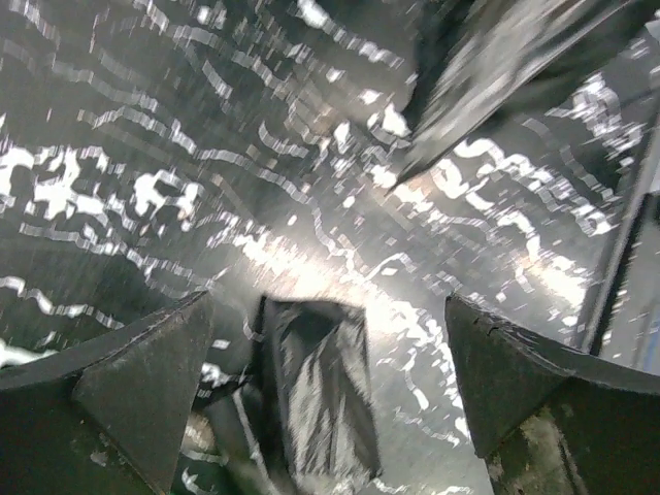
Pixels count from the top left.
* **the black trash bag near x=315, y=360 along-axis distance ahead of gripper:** 0.040 m
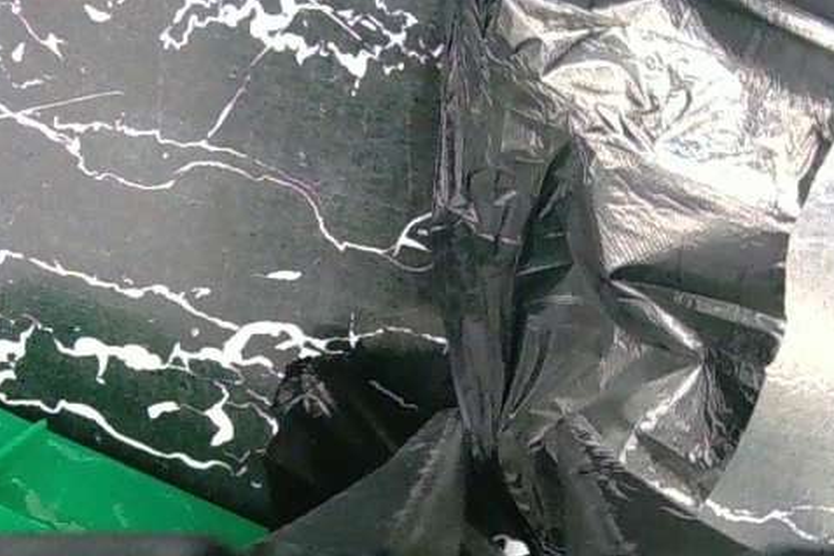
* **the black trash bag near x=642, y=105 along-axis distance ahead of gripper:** 0.088 m
